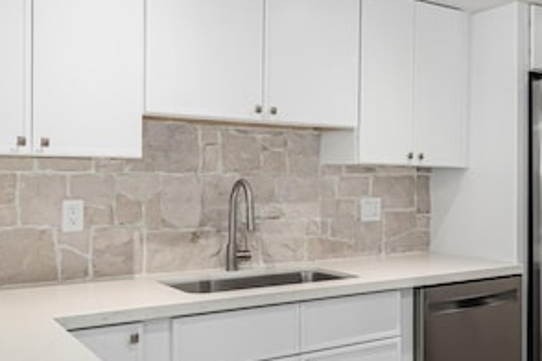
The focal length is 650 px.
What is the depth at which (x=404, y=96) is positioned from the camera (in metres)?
3.19

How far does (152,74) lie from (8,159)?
2.06 ft

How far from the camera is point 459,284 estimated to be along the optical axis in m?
2.85

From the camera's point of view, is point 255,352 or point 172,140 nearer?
point 255,352

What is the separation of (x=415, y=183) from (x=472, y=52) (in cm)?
80

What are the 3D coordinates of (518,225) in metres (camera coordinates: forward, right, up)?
(3.09, 1.24, -0.23)

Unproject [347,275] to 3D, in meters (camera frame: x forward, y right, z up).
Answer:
(2.88, 0.35, -0.42)

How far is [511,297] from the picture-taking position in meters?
3.02

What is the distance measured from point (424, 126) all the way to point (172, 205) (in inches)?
51.3

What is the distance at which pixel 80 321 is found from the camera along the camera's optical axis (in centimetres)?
213

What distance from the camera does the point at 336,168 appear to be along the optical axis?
336 cm

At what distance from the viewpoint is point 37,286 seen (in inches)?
105

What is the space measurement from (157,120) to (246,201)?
54 cm

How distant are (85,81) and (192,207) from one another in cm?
76

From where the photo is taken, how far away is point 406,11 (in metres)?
3.19

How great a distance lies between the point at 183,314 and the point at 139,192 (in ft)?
2.52

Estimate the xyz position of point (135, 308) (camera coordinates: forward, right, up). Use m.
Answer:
(2.22, -0.43, -0.42)

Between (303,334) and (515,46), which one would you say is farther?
(515,46)

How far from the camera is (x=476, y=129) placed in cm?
334

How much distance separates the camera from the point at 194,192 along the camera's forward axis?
3.00 meters

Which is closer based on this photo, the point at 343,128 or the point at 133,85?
the point at 133,85
